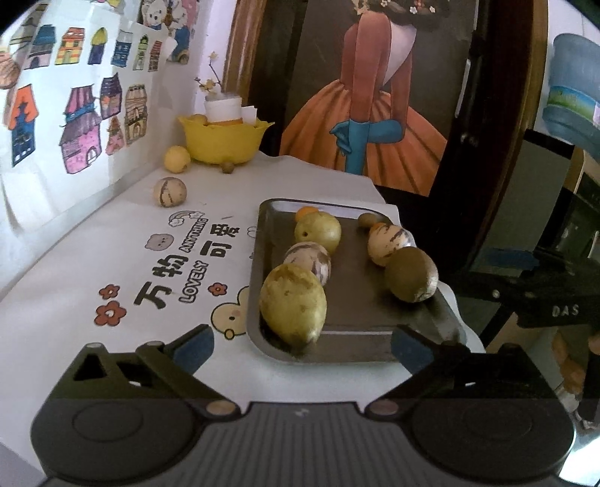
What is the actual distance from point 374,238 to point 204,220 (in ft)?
0.73

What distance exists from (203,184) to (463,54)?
39.29 inches

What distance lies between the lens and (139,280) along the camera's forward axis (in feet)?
0.78

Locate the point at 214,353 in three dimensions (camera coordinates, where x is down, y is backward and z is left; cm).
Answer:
(7.0, -19.2, 6.5)

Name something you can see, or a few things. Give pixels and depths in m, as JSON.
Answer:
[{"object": "yellow scalloped bowl", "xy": [225, 141], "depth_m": 0.510}, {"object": "grey metal tray", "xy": [428, 318], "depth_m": 0.264}, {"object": "printed white tablecloth", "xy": [94, 262], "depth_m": 0.238}]

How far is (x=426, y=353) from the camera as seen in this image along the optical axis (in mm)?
100

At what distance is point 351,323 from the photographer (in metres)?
0.25

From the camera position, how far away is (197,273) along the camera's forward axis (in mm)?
266

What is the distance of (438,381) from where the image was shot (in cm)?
7.1

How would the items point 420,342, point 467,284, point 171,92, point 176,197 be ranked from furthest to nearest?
point 171,92
point 176,197
point 467,284
point 420,342

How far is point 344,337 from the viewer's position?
229 mm

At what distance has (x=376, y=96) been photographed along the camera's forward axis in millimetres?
797

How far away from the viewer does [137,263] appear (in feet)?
0.84

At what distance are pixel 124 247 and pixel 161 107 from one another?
1.121 ft

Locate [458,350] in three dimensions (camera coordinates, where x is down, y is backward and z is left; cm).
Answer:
(3.5, -9.0, -5.9)

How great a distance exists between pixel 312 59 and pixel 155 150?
1.971 ft

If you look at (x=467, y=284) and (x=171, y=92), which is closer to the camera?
(x=467, y=284)

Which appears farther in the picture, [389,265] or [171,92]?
[171,92]
